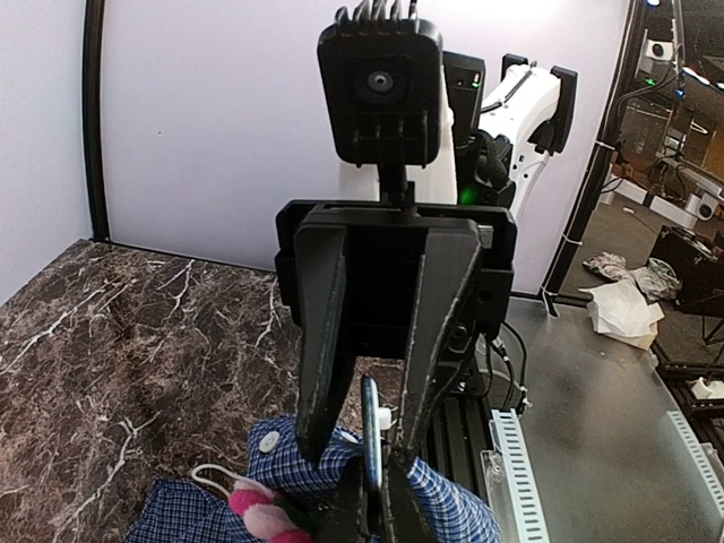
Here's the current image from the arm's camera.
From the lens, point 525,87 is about 35cm away.
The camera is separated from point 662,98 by 51cm.
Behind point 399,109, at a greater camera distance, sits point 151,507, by 19cm.
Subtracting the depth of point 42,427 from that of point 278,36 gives 23cm.
